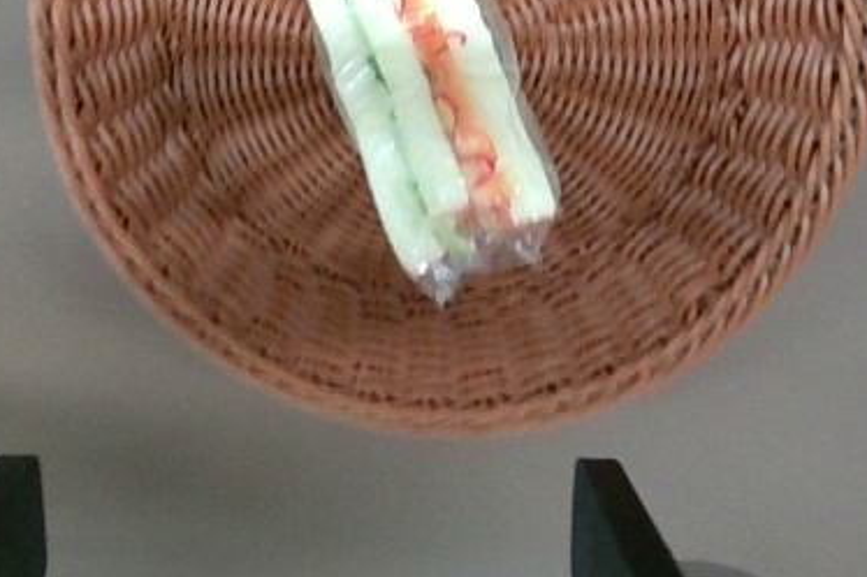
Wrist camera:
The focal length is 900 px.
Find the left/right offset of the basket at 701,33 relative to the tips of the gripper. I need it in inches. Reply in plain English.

I need to move sideways to line up with the basket at 701,33, and the move is 5.3 inches to the right.

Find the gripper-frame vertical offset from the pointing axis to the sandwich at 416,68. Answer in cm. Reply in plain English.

The up/down move of the end effector in its own frame that lines it up with the sandwich at 416,68 is 6.8 centimetres up.

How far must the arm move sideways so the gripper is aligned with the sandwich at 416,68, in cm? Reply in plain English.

With respect to the gripper tips, the lateral displacement of the sandwich at 416,68 is 2.3 centimetres to the right.

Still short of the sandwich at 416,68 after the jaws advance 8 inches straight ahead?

no

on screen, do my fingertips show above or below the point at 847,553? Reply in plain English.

In the picture, the fingertips are above the point at 847,553.

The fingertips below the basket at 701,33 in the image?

Yes.

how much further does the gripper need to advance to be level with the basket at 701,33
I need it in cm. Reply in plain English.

The approach-axis offset between the TCP and the basket at 701,33 is 19.1 centimetres.

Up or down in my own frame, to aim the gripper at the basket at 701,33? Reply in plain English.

In the gripper frame, the vertical direction toward the basket at 701,33 is up.

